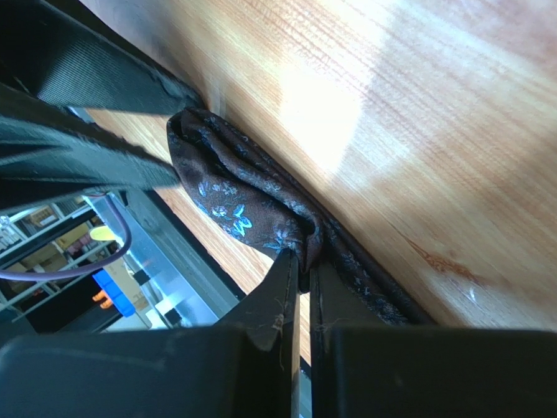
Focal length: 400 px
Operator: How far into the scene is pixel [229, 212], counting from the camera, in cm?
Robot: Roughly 14.8 centimetres
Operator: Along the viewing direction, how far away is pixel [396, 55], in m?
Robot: Roughly 0.079 metres
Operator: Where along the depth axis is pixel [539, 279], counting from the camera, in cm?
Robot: Roughly 8.2 centimetres
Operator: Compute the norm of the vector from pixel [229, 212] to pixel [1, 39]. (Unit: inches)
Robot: Roughly 4.0 inches
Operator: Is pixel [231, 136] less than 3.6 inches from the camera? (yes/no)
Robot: No
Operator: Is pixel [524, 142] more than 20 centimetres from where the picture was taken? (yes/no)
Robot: No
